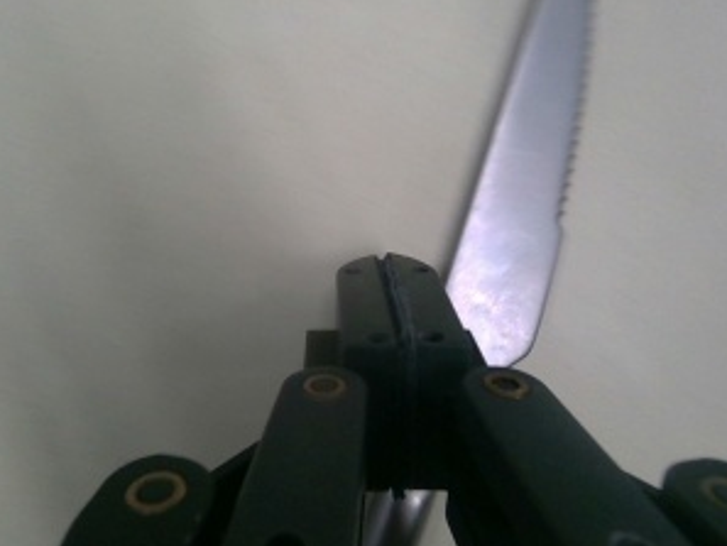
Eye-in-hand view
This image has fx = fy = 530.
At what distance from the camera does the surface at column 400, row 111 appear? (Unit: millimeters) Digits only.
134
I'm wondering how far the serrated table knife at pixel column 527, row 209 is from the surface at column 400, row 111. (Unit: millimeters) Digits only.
40
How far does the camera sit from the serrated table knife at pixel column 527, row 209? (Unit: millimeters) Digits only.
136
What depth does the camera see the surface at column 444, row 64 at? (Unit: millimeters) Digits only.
135
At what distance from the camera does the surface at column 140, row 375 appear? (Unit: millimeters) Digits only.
129
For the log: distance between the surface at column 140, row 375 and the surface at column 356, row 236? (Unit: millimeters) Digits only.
64
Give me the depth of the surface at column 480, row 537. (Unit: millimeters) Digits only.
70
